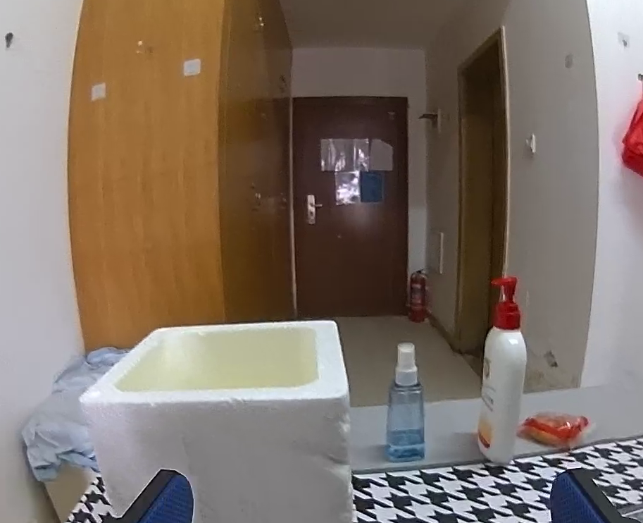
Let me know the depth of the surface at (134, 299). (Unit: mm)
around 1444 mm
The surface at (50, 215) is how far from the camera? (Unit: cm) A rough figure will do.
around 128 cm
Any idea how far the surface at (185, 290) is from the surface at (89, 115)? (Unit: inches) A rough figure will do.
around 30 in
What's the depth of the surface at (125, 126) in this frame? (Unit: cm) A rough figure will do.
around 137 cm
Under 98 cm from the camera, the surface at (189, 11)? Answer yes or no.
no
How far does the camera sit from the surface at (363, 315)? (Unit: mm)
around 4012 mm
